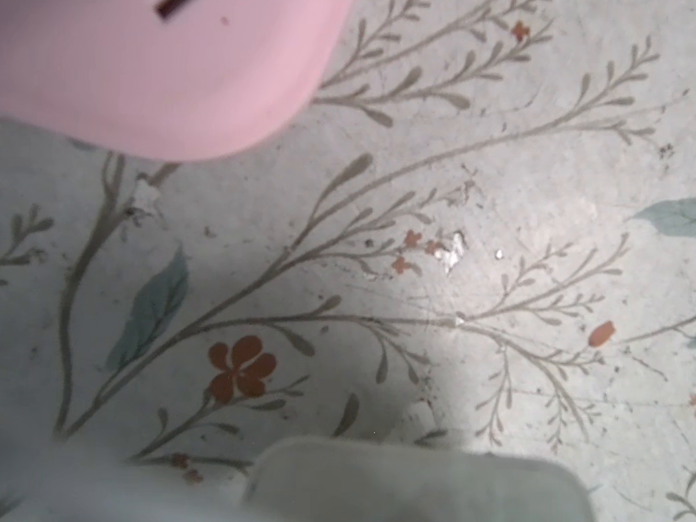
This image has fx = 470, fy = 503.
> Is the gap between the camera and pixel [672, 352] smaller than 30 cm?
Yes.
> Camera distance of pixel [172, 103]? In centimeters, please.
7.5 cm.
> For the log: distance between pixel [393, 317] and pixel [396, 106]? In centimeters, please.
4.5 cm.
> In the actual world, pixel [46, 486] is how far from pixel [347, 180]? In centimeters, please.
9.1 cm.
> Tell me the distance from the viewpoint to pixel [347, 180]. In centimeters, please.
10.4 cm.
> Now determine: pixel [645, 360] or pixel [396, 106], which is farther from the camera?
Pixel [645, 360].
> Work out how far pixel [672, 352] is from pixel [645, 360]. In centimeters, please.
0.9 cm.
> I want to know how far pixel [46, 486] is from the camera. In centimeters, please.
11.3 cm.
